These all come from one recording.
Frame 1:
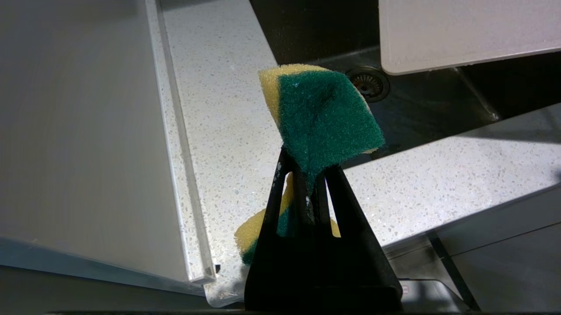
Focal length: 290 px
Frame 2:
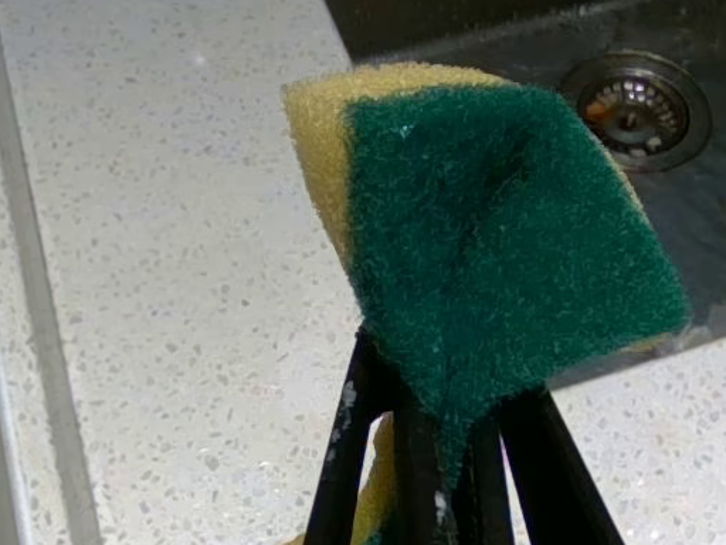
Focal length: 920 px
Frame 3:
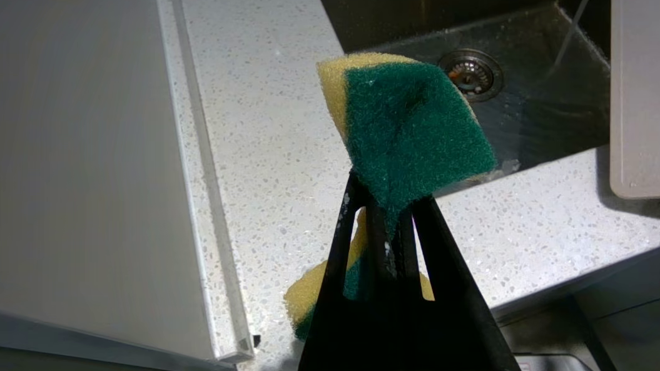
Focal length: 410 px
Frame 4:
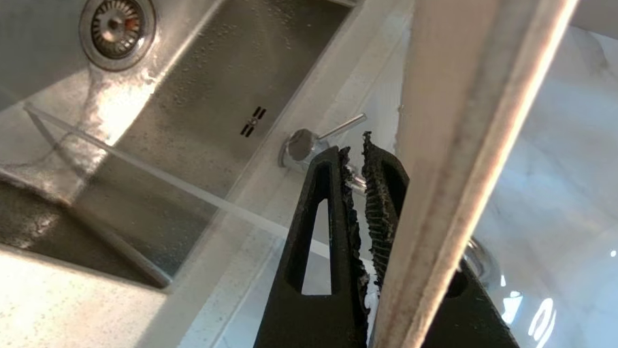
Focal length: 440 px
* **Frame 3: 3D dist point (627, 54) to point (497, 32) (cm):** 45
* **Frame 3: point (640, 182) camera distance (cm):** 29
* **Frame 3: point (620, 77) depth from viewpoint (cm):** 33
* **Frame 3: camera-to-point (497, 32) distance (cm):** 75
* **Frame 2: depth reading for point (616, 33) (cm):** 78
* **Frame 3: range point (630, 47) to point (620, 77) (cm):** 3
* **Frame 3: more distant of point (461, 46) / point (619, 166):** point (461, 46)
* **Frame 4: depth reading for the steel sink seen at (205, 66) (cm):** 67
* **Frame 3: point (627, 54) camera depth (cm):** 33
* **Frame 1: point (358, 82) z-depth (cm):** 72
